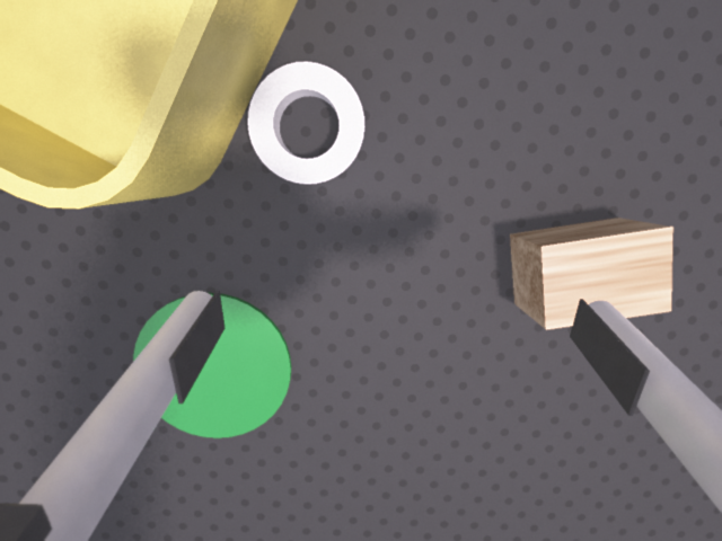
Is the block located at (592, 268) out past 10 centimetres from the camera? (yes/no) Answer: Yes.
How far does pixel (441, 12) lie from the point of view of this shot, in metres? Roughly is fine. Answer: 0.21 metres.
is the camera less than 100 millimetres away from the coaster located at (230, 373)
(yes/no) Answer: No.
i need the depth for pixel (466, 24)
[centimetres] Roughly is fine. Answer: 21 centimetres.
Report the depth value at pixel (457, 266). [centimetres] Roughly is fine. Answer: 24 centimetres.
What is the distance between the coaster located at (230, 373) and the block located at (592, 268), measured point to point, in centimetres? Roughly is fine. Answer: 20 centimetres.
